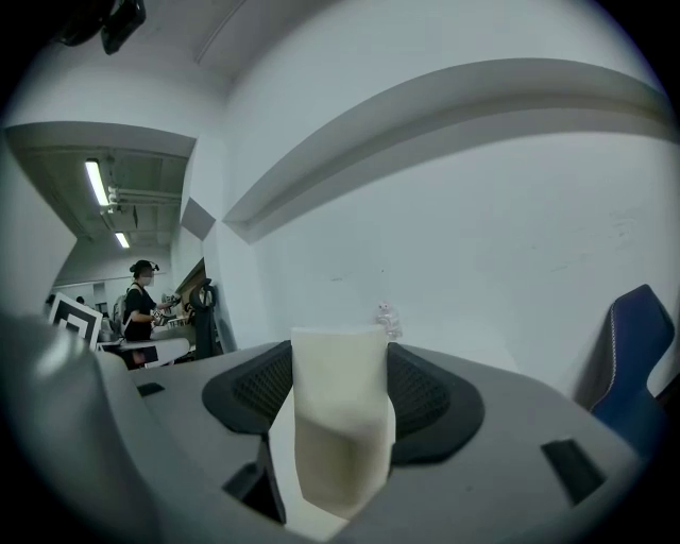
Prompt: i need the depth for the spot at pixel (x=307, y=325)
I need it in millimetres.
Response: 673 millimetres.

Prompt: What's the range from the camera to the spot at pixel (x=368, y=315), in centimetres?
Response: 51.5 centimetres.

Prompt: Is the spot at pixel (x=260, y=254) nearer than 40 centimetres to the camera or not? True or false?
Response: False.

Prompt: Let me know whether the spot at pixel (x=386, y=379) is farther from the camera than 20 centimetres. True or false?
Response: False.

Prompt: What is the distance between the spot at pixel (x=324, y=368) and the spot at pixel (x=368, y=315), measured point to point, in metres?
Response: 0.456 metres.

